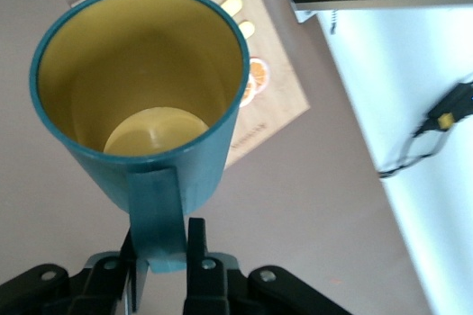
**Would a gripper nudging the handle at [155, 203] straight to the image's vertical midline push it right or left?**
Right

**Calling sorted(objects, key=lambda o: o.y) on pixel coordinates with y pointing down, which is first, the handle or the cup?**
The cup

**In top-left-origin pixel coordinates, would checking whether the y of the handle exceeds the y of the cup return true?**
Yes

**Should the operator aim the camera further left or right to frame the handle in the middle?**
Left

